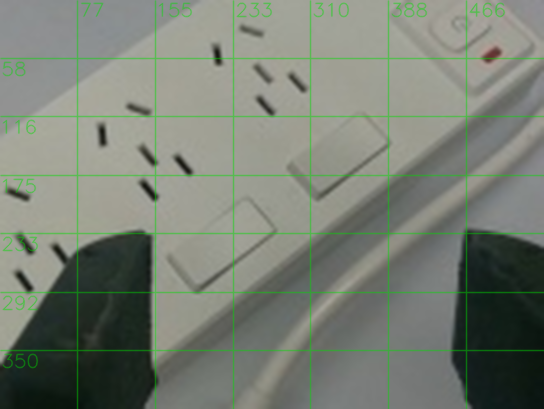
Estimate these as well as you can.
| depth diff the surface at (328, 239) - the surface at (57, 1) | -5 cm |
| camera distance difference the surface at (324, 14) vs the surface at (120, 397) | 15 cm |
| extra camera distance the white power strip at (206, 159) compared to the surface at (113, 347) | 13 cm |
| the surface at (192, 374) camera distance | 21 cm |
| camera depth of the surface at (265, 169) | 21 cm |
